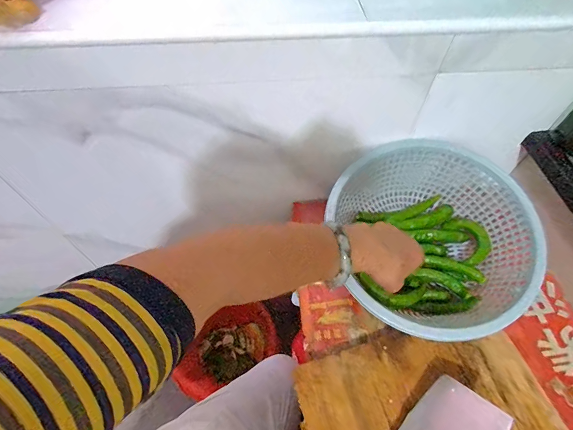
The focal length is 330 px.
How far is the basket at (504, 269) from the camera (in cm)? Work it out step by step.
Edge pixels: (324, 220), (540, 220)
True size ≈ 31.2 cm
Size in the image = 540 − 324 = 216 px
Depth = focal length × true size ÷ size in the image = 330 × 31.2 ÷ 216 = 47.7 cm
